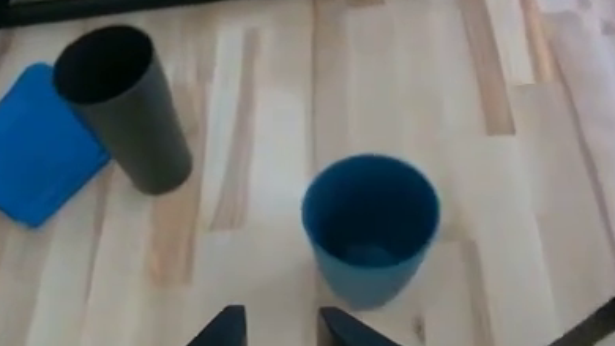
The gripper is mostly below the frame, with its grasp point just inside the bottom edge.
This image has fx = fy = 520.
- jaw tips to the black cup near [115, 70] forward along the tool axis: 32.2 cm
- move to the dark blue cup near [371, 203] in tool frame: 7.6 cm right; 4.4 cm down; 24.5 cm forward
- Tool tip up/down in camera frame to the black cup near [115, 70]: up
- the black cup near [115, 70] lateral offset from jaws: 11.0 cm left
